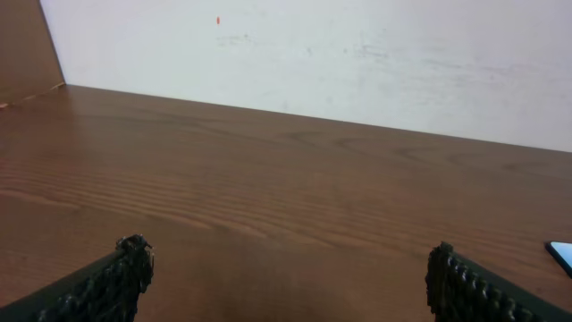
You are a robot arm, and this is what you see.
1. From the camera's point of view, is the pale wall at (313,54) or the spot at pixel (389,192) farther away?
I think the pale wall at (313,54).
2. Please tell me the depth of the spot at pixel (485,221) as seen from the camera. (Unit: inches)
The camera is 15.0 inches from the spot at pixel (485,221).
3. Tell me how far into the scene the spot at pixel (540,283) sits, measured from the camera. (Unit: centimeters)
Roughly 30.2 centimeters from the viewpoint.
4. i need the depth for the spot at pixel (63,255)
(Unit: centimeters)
It's roughly 27.2 centimeters from the lens.
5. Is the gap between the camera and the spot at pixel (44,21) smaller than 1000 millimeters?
yes
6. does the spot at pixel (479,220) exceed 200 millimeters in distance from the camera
yes
